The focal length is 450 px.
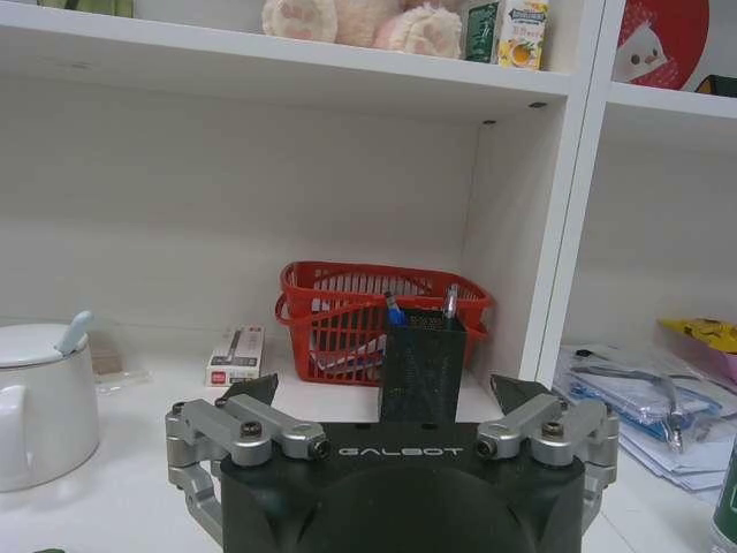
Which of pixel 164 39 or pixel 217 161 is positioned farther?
pixel 217 161

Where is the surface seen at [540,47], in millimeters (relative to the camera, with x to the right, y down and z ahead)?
(172, -225, 431)

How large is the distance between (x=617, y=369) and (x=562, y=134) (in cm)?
26.9

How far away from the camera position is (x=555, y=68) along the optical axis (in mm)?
431

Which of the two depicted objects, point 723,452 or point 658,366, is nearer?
point 723,452

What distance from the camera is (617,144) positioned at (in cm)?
65.2

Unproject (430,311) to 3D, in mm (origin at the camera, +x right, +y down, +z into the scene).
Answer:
(71, 34, 477)

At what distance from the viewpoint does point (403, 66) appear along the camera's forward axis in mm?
387

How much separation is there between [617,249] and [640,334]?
0.154 m

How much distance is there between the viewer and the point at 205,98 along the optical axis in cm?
59.7

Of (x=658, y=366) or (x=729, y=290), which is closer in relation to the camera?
(x=658, y=366)

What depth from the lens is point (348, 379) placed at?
528 millimetres

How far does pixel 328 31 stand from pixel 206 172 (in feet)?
0.951

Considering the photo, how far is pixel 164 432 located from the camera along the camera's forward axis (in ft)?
1.308

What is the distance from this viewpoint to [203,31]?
366 mm

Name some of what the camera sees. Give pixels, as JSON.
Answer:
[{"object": "black mesh pen holder", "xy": [423, 364]}]

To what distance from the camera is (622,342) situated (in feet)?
2.407

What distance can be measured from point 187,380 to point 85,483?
17.9 cm
